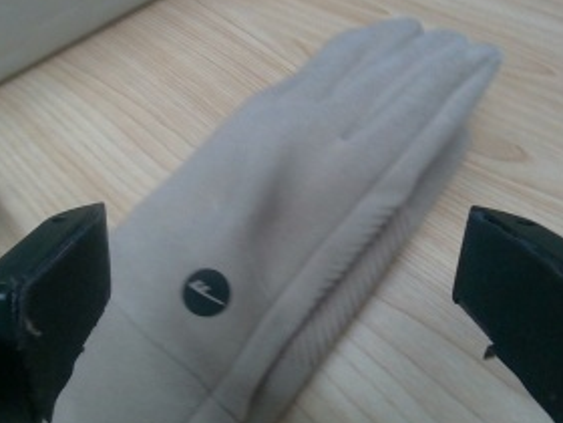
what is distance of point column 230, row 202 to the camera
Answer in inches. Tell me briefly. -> Roughly 6.0 inches.
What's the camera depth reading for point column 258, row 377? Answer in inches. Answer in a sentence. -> I'd estimate 5.3 inches.
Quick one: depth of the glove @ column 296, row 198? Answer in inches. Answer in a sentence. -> That's 6.0 inches.
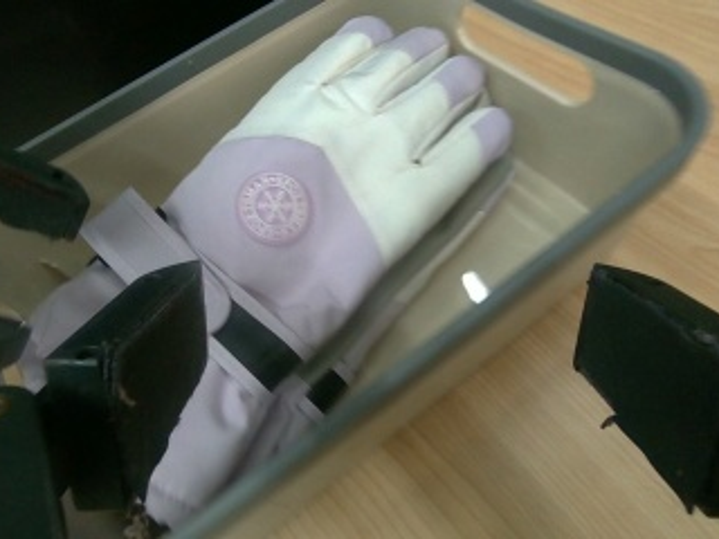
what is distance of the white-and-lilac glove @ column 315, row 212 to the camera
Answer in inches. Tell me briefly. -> Roughly 7.7 inches.
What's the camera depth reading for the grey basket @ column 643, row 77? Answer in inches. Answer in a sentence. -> I'd estimate 7.4 inches.
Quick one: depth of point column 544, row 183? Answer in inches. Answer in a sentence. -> That's 10.2 inches.
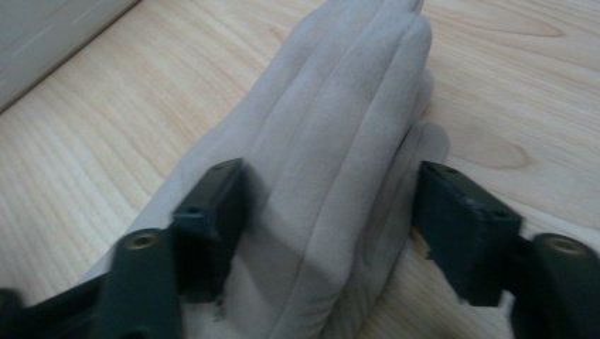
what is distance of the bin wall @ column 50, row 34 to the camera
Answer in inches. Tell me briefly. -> Roughly 7.4 inches.
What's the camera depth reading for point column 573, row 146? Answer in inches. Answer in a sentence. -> I'd estimate 4.3 inches.
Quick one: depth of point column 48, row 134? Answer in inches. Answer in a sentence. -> That's 6.9 inches.
